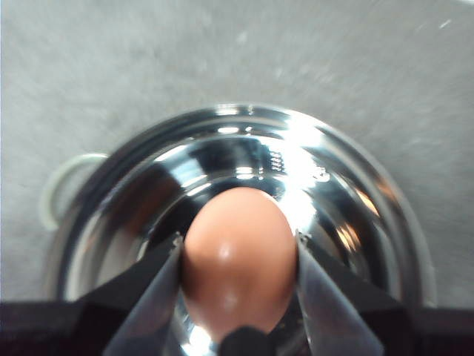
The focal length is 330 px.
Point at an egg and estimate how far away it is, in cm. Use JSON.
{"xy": [239, 259], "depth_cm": 10.7}
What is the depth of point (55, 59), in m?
0.49
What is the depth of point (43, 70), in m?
0.48
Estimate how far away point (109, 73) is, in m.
0.46
